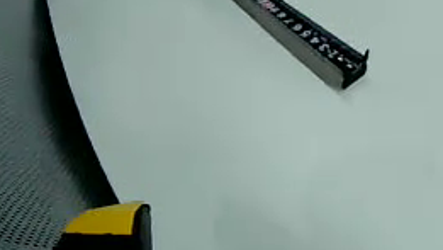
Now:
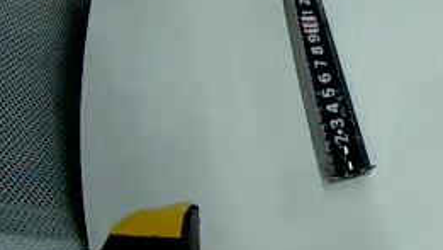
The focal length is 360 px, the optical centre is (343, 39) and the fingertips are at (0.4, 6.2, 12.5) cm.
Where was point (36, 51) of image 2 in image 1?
[21, 111]
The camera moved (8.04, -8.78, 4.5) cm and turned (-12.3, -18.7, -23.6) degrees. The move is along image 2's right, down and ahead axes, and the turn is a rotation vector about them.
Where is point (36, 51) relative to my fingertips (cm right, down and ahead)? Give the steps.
Match in image 1: (21, 111)
Lens distortion: significant, but it mostly cancels in the depth
With the camera's turn undone = (21, 111) rotated by (12.3, 18.7, 23.6) degrees = (197, -61)
Disparity in x = 197 - 36 = 161 px
Pixels from centre = 197 - 343 = -146 px
Depth = (focal length * move right - pixels from centre * move ahead) / disparity = (360 * 8.04 - (-146) * 4.5) / 161 = (2894.4 - (-657)) / 161 = 3551.4 / 161 = 22.1 cm
Right of the camera ~ -25.9 cm
Down from the camera ~ 1.0 cm
Offset = (right, down, depth) - fingertips = (-25.9, 1.0, 22.1) - (0.4, 6.2, 12.5) = (-26.3, -5.2, 9.6) cm
Would closing now pinch that exact spot? no
